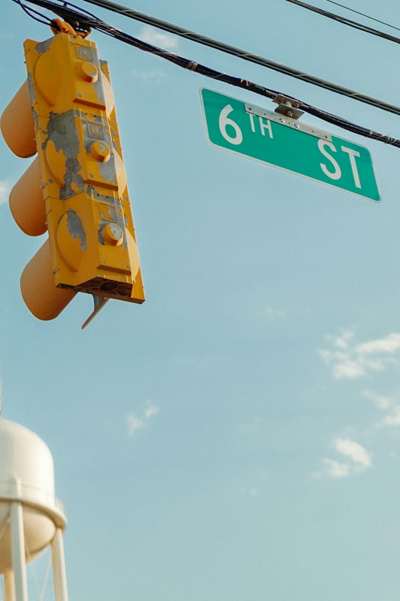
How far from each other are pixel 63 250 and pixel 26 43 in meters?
1.72

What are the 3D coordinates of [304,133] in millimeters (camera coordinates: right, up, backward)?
(700, 1114, -9586)

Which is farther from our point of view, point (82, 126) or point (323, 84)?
point (323, 84)

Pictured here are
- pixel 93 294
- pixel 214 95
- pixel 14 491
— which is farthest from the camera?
pixel 14 491

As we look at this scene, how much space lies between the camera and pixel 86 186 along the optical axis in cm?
747

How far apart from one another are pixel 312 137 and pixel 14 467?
27.3 metres

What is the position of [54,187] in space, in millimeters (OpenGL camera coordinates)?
(-765, 589, -7519)

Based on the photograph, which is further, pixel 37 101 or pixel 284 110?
pixel 284 110

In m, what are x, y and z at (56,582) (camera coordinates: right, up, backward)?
(-3.67, -7.19, -35.94)

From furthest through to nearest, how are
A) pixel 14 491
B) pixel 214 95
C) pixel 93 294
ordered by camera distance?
pixel 14 491 → pixel 214 95 → pixel 93 294

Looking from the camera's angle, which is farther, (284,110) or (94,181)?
(284,110)

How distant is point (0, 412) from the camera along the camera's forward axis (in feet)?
128

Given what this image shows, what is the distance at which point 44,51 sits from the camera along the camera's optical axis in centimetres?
825

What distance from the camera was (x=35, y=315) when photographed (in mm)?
7586

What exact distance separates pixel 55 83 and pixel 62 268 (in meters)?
1.31

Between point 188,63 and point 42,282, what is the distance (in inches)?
113

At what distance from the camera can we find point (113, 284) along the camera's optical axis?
23.8 ft

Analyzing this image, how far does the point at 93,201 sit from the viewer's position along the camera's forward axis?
741 centimetres

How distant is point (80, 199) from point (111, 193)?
0.66ft

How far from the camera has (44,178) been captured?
7551mm

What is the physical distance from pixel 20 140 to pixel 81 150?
2.22ft

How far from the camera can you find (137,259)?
24.2ft

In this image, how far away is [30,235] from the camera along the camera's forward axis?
7839 mm
